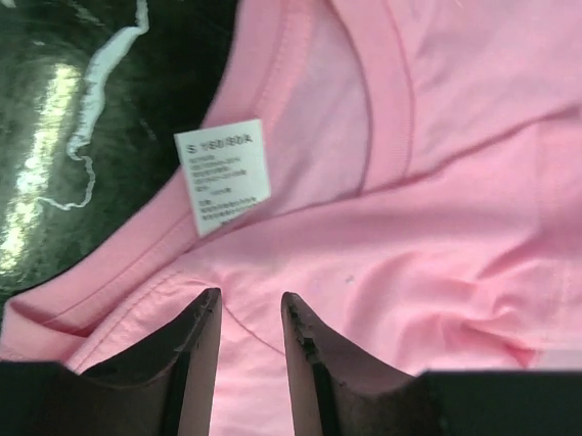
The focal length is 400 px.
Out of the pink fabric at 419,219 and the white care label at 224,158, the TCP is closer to the white care label.
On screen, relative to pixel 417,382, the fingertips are higher.
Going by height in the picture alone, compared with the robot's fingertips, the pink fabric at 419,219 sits higher.
